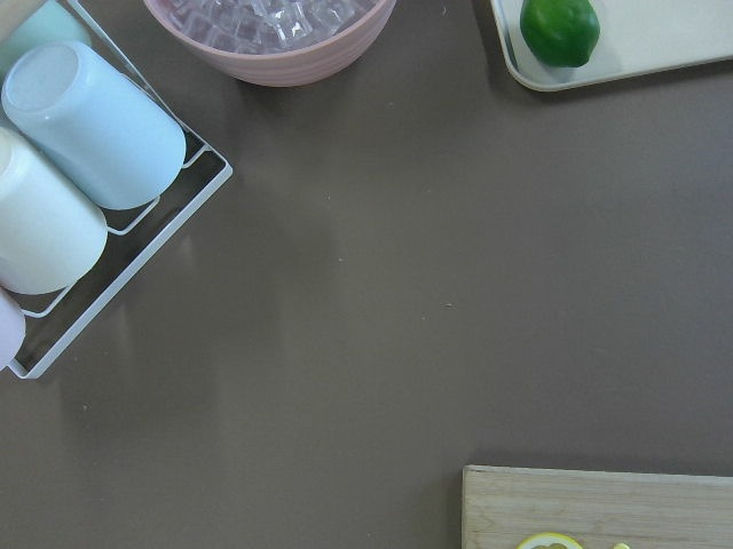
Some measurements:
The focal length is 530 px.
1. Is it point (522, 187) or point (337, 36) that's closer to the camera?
point (337, 36)
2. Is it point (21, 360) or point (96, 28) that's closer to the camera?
point (96, 28)
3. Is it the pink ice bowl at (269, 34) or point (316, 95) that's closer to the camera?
pink ice bowl at (269, 34)
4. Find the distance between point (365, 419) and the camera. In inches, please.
15.5
